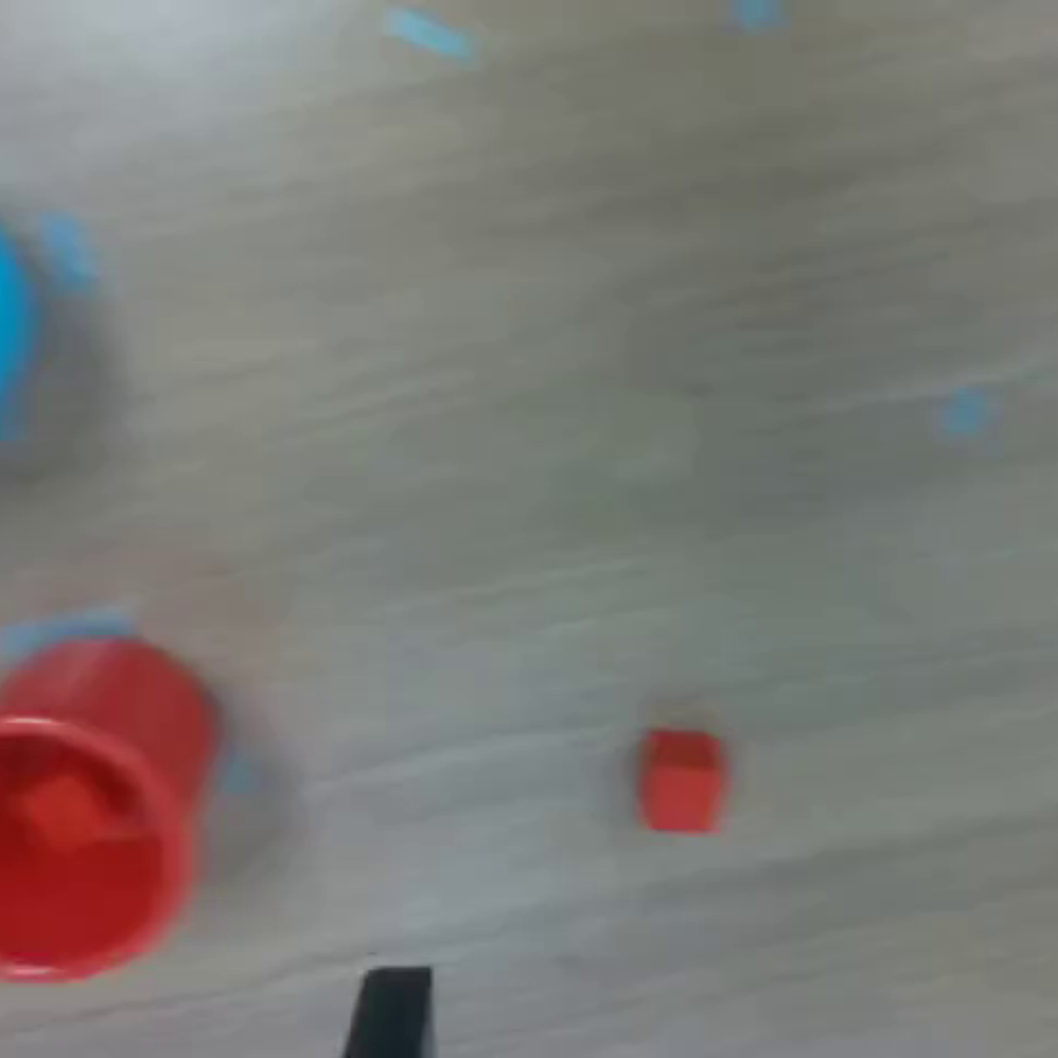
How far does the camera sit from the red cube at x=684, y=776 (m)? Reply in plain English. From the lens, the red cube at x=684, y=776 is about 0.458 m away.
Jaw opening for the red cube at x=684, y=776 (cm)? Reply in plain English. The width of the red cube at x=684, y=776 is 3.1 cm.
